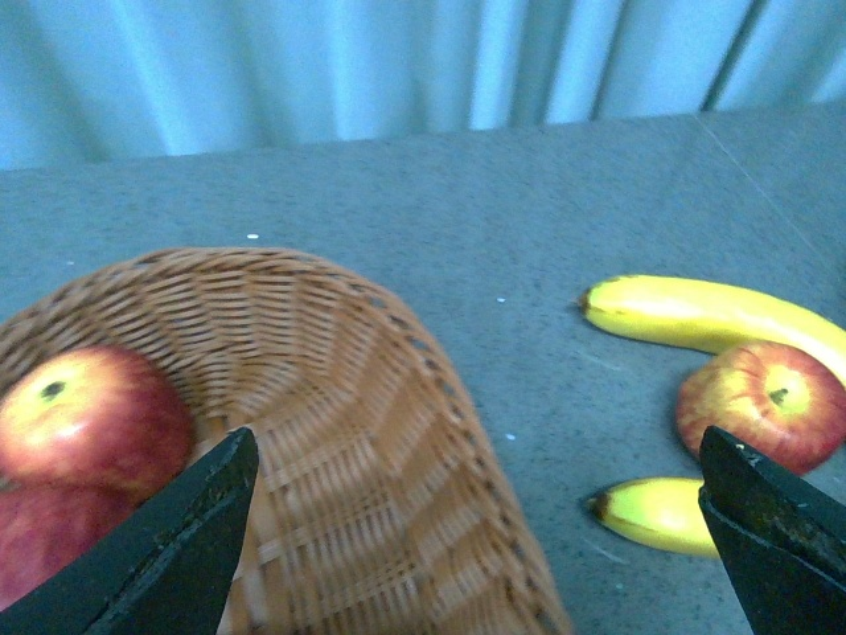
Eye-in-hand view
Measuring the long banana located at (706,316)'s sideways offset from the gripper along the camera's left-to-right axis, is it negative or positive? -> positive
Which side of the red apple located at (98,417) is the inner side, facing the long banana, in the image, right or left? -> right
Suppose a cable pulls the red apple and the long banana toward the lens at the same speed. Does the red apple arrive first? -> yes
If the two were slid sideways, each keeping its distance from the camera, until they overlapped in the picture, which of the red apple or the long banana would be on top? -> the red apple
If the photo is revealed on screen with a downward wipe, which of the long banana or the red apple shows up first? -> the long banana
Is it true that the red apple is anywhere but the right half of the image? -> yes
